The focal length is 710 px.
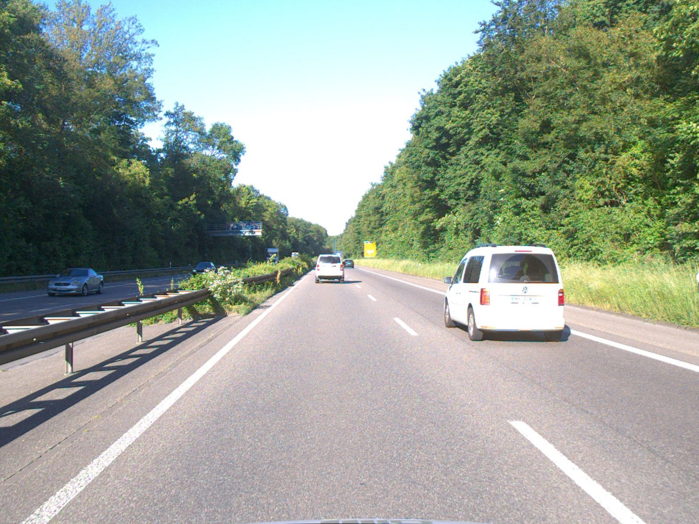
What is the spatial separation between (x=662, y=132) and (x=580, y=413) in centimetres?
2748

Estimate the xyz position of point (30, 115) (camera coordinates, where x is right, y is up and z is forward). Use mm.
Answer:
(-19774, 8645, 43355)

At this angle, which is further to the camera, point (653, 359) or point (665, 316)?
point (665, 316)

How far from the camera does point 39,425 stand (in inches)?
263

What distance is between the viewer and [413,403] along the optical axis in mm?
7636

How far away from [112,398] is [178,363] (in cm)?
244

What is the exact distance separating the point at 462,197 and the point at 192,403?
190 ft

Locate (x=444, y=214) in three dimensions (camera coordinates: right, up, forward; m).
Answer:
(9.72, 4.61, 71.97)

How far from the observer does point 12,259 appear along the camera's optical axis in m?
41.3

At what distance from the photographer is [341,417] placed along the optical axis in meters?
6.89

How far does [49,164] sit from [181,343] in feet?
107

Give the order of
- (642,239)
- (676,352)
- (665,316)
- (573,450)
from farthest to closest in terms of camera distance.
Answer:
(642,239) → (665,316) → (676,352) → (573,450)

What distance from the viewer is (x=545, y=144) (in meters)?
40.7

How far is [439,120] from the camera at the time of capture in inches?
2492

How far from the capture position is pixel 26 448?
5.77 metres

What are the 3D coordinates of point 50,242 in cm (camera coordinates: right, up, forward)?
(-2011, 127, 4724)

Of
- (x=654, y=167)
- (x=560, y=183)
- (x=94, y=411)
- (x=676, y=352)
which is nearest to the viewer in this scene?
(x=94, y=411)

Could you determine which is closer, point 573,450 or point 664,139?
point 573,450

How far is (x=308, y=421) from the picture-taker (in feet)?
21.8

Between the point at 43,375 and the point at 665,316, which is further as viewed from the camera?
the point at 665,316

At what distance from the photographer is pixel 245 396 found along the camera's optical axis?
7861mm

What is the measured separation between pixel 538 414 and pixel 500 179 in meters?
45.8

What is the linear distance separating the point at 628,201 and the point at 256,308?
21372 mm
